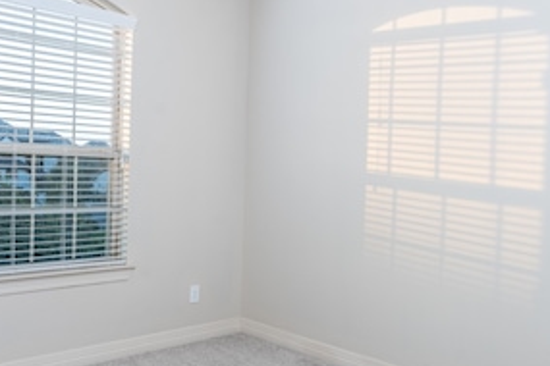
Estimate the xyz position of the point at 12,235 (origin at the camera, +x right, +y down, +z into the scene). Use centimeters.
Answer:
(-144, 29, 314)

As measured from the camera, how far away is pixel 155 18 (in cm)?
372

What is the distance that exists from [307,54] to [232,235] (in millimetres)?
1361

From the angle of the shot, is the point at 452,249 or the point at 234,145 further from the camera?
the point at 234,145

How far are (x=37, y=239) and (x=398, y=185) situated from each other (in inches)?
80.6

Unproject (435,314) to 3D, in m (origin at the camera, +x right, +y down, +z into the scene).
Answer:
(0.83, 0.70, 3.25)

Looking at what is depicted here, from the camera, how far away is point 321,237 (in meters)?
3.81

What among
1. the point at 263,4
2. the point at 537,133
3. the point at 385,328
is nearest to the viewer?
the point at 537,133

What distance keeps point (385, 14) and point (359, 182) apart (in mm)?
967

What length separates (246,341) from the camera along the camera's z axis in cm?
407

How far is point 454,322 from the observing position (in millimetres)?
3175

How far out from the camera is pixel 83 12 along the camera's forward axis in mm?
3381

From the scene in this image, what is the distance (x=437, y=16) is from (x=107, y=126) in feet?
6.43

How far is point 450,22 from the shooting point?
126 inches

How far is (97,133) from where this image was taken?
3.50m

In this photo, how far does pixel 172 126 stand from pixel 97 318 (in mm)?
1300

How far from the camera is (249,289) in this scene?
14.0 ft

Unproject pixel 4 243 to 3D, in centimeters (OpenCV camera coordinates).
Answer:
(-147, 33, 311)

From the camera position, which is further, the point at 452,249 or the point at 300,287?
the point at 300,287

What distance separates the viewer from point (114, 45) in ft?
11.6

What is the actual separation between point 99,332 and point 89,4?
196 cm

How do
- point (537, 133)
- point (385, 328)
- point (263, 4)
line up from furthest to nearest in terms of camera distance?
point (263, 4) > point (385, 328) > point (537, 133)

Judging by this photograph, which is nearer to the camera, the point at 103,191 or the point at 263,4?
the point at 103,191
